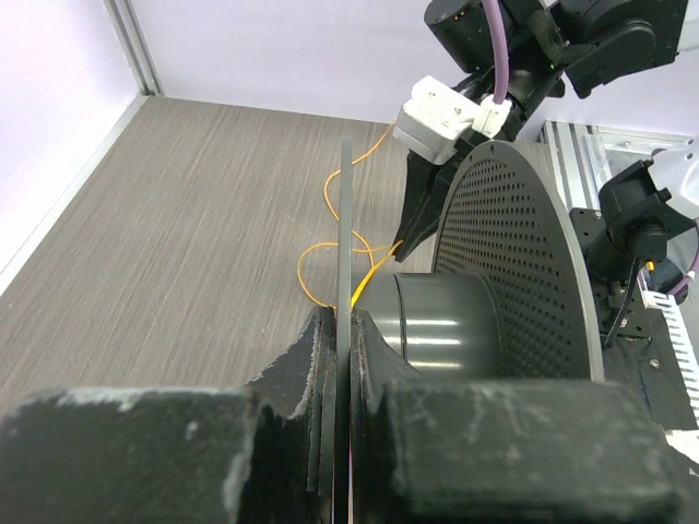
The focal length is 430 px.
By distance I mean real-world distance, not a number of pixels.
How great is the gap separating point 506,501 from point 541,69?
37.1cm

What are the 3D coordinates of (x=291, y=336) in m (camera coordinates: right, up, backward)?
(-0.069, -0.084, -0.498)

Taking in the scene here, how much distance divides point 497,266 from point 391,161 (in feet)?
1.743

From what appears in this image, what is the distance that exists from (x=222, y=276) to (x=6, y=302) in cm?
25.9

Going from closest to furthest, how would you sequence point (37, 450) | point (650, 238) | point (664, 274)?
point (37, 450) → point (650, 238) → point (664, 274)

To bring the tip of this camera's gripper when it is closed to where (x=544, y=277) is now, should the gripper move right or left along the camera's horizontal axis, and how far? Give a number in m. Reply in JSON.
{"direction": "right", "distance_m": 0.065}

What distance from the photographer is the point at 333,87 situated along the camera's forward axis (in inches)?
29.42

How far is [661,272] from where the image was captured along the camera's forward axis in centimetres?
56.6

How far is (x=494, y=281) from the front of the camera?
0.178 meters

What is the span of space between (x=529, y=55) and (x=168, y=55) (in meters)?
0.666

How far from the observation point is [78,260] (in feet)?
1.817

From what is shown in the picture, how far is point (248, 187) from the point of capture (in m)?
0.639

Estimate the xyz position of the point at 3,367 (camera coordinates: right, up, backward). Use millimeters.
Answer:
(-382, -113, -467)

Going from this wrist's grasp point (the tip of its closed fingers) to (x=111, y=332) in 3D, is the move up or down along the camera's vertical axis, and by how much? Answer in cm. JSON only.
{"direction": "down", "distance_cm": 6.1}

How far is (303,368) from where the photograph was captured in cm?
9.0

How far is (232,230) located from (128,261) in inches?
5.42

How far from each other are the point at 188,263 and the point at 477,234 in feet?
1.469

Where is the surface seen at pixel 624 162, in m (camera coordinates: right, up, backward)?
(0.444, 0.166, -0.688)

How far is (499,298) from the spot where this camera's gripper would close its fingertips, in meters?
0.067

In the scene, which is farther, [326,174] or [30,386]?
[326,174]

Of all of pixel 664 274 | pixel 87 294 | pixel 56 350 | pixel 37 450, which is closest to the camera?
pixel 37 450

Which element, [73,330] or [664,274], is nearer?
[73,330]

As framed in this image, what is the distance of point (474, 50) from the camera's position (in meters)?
0.314

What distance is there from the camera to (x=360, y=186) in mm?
644

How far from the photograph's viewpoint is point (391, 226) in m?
0.599

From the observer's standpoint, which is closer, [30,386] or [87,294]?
[30,386]

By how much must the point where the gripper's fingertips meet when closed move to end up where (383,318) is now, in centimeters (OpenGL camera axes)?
(1.7, -0.4, -2.5)
